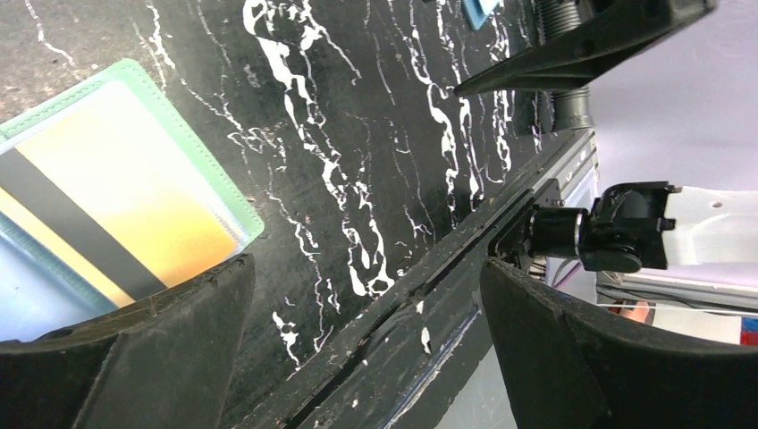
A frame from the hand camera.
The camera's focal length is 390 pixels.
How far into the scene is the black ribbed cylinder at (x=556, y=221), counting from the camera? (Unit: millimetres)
446 millimeters.
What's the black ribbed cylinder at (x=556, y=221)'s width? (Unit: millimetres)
57 millimeters.
